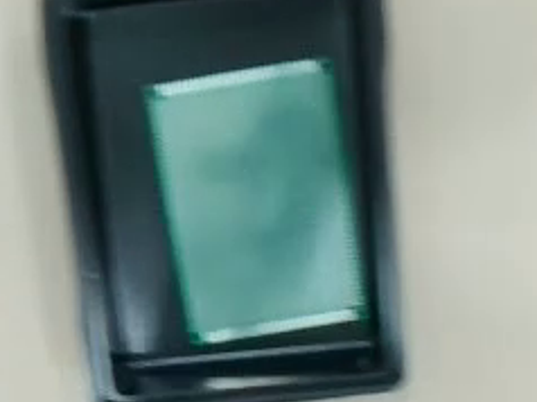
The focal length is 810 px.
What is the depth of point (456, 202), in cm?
36.5
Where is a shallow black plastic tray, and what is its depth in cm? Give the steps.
Location: (136, 28)
Edges: (70, 194), (387, 166)
Span in pixels = √((387 - 70)² + (194 - 166)²) = 318 px
True span ≈ 13.0 cm
Depth = focal length · true span / span in pixels = 810 · 13.0 / 318 = 33.1 cm
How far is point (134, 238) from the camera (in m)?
0.35
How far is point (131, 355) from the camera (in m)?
0.36
